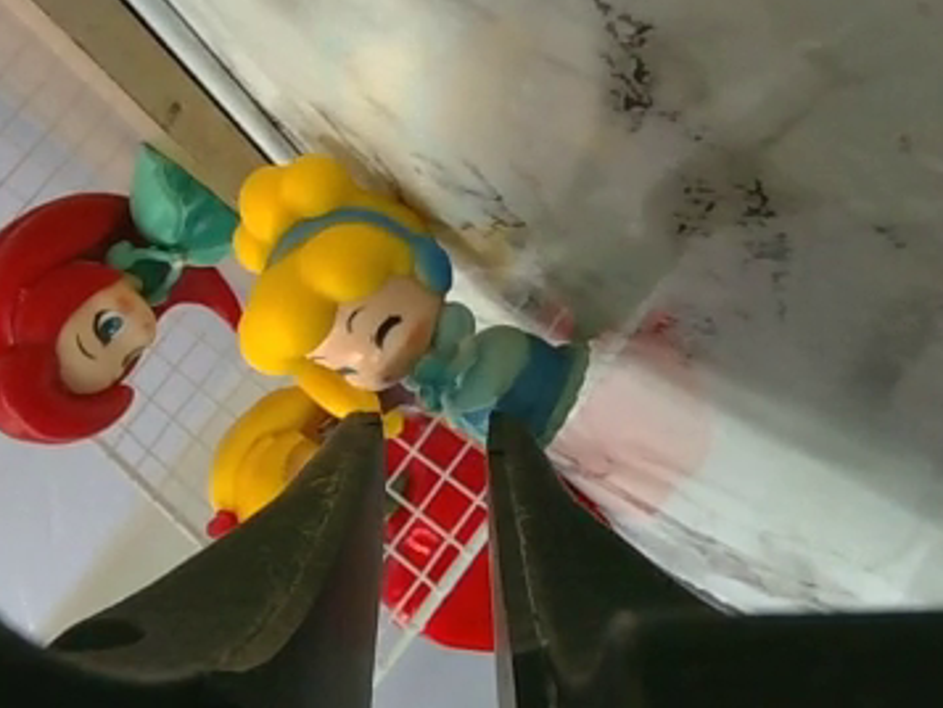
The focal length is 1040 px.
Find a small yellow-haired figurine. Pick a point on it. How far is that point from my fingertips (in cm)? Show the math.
Where the fingertips would meet: pixel (437, 433), depth: about 14.9 cm
Small yellow-haired figurine: pixel (347, 315), depth: about 13.9 cm
Forward = object depth - fingertip depth = 13.9 - 14.9 = -1.0 cm
Right of the fingertips: about -1.2 cm
Down from the fingertips: about -1.7 cm
Total distance = sqrt(forward^2 + right^2 + down^2) = sqrt((-1.0)^2 + (-1.2)^2 + (-1.7)^2) = 2.3 cm
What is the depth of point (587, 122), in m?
0.089
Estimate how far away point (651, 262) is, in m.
0.110
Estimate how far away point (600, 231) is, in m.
0.110
